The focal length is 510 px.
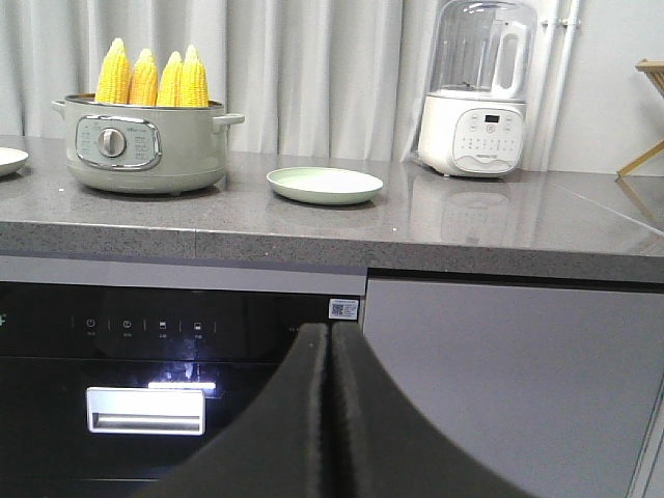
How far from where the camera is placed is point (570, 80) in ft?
4.08

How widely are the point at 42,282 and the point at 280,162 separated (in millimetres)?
597

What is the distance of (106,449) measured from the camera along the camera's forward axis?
764 millimetres

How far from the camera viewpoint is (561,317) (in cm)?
72.1

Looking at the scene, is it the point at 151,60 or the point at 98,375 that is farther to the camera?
the point at 151,60

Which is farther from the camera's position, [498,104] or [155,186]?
[498,104]

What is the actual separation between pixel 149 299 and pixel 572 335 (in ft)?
1.92

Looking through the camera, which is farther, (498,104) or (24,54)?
(24,54)

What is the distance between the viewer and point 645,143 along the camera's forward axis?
1303 millimetres

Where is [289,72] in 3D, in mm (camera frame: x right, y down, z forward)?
(-100, -382, 1220)

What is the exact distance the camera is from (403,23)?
3.878ft

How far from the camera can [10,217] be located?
65.2 cm

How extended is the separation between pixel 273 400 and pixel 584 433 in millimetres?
853

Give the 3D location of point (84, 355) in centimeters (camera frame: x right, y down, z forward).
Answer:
(-34.1, 16.9, 71.3)

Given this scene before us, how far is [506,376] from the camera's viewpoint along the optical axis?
749 millimetres

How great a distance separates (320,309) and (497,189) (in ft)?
1.70

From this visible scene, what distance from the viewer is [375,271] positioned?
70.0 cm
